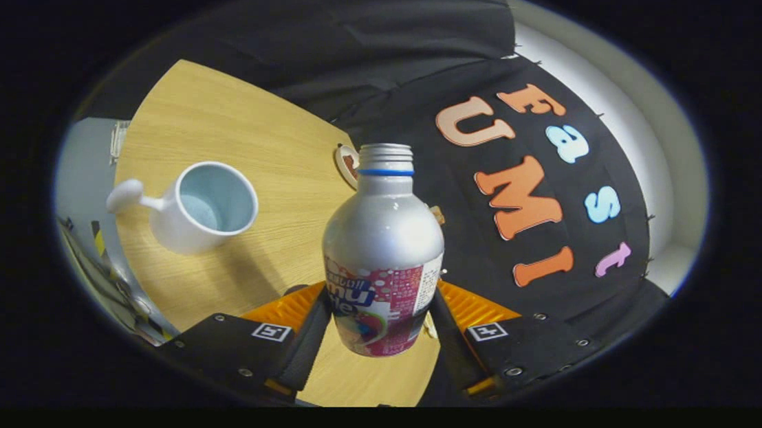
Find the true width of the silver bottle. Reply in plain English. -> The breadth of the silver bottle is about 2.5 inches.
Depth estimate for the silver bottle, please. Reply in plain English. -> The distance from the camera to the silver bottle is 3.9 inches.
